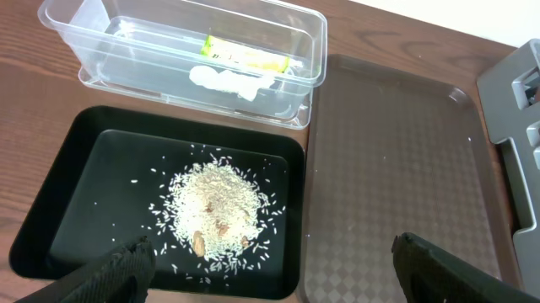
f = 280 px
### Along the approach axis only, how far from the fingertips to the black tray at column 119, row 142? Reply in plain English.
Roughly 24.2 cm ahead of the tips.

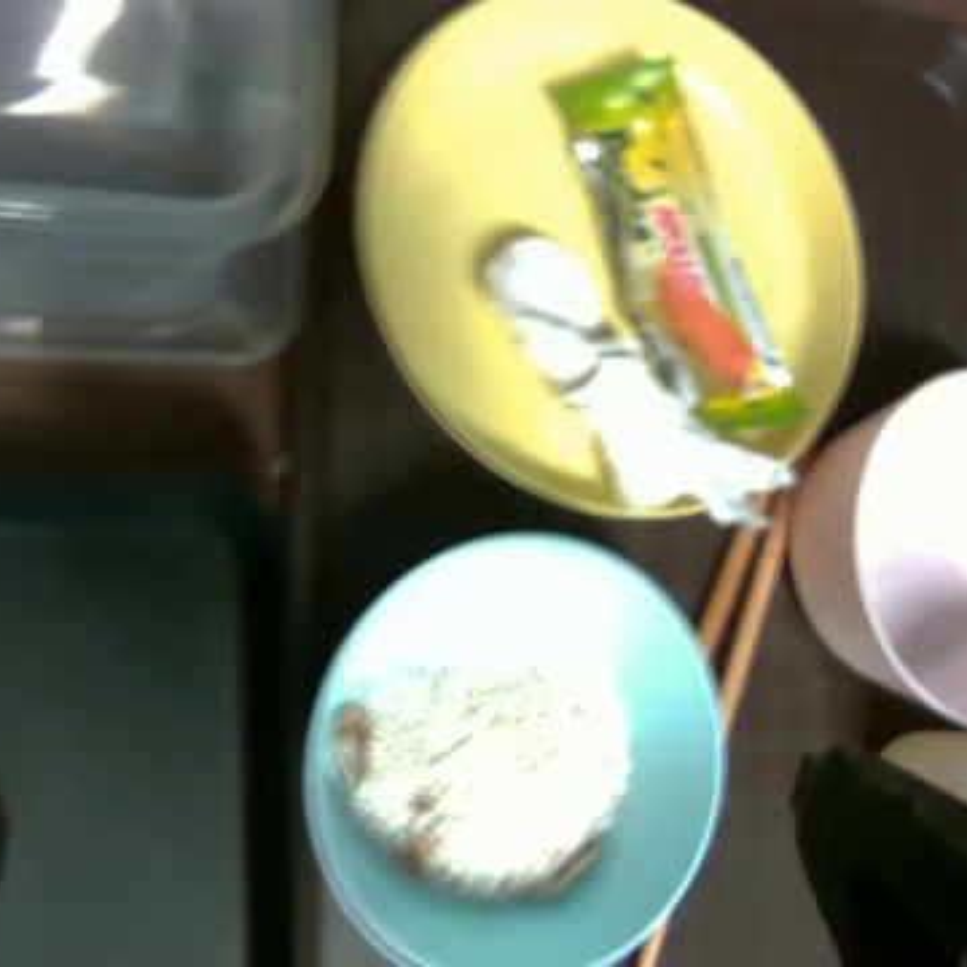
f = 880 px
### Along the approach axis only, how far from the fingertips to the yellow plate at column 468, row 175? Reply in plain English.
Roughly 23.8 cm ahead of the tips.

